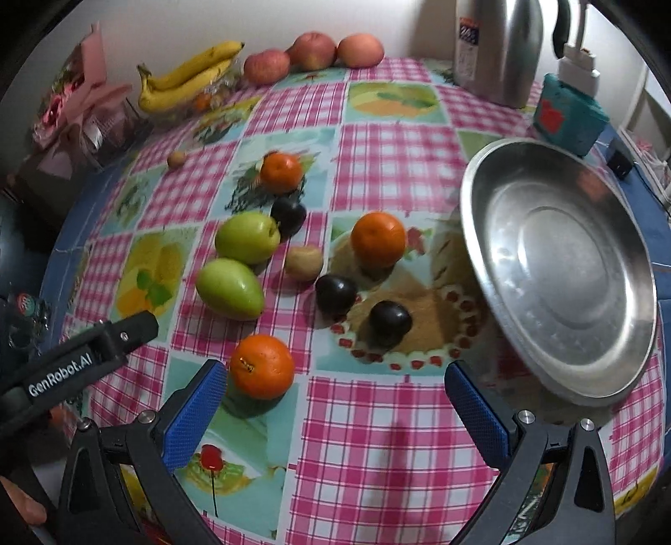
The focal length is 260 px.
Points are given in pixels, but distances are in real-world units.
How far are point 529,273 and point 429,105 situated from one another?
0.744 feet

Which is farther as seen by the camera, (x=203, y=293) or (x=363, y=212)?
(x=363, y=212)

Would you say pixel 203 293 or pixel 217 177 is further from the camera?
pixel 217 177

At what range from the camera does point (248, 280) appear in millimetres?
158

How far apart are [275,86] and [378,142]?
9.77 inches

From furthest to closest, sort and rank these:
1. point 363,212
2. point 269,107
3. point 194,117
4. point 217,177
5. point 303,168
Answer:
point 194,117 → point 269,107 → point 217,177 → point 303,168 → point 363,212

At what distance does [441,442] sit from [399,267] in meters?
0.120

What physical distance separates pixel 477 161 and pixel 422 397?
0.572 ft

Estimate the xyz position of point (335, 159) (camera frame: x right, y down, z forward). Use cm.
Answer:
(0.1, -12.2, 22.2)

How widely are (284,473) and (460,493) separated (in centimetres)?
11.1

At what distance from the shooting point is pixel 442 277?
16.7 centimetres

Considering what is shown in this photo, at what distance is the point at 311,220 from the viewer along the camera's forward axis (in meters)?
0.201

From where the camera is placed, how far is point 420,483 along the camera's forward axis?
0.372 feet

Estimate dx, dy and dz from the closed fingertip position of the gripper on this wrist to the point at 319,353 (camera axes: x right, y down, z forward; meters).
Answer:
(-0.010, 0.006, 0.034)

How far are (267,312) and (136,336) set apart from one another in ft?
0.306

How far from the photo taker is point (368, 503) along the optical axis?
11.2 cm

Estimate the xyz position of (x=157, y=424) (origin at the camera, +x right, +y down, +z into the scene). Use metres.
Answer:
(-0.056, 0.043, 0.059)

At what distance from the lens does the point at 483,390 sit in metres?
0.077

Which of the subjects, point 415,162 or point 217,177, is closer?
point 415,162

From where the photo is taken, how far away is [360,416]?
0.470 feet

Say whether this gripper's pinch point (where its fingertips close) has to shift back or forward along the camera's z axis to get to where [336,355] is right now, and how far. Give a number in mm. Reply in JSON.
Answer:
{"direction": "forward", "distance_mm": 32}

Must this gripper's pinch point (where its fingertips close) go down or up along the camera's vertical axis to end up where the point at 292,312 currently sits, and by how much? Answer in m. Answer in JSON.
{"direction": "up", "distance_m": 0.020}

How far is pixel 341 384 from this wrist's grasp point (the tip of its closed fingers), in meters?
0.034

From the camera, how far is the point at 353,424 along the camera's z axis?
5.57 inches

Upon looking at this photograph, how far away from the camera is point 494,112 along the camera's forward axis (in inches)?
8.79

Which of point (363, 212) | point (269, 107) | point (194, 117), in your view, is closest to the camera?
point (363, 212)

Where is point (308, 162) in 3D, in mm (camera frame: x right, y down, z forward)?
(-24, -121, 226)
